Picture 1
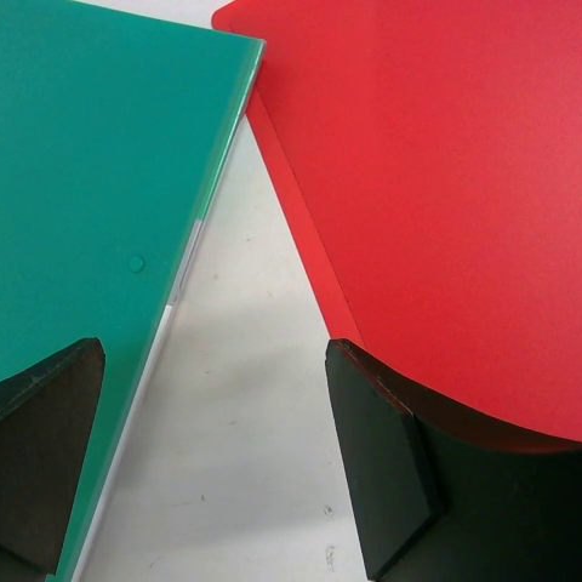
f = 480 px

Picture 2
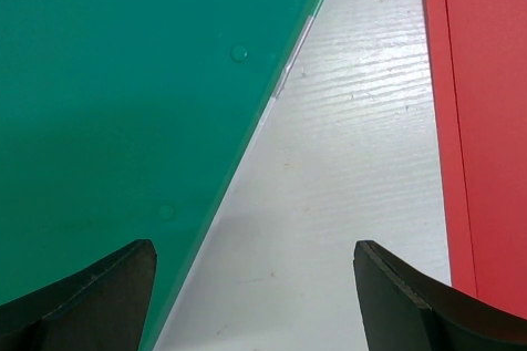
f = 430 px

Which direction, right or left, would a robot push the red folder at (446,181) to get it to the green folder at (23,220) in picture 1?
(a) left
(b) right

a

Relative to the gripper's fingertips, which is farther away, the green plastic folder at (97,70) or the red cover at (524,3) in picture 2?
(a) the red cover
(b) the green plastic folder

a

